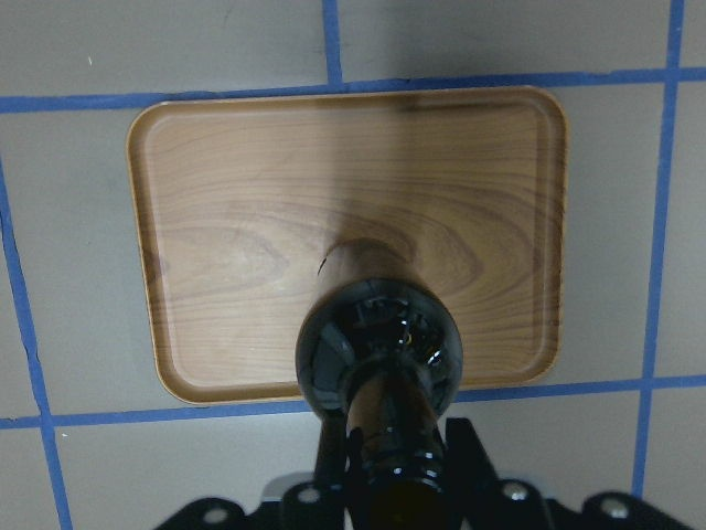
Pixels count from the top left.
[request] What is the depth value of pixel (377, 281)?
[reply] 22.0 cm
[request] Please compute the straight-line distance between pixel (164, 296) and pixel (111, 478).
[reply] 16.2 cm
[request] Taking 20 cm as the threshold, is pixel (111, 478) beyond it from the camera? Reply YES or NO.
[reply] YES
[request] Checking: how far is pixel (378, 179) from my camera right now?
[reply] 36.9 cm
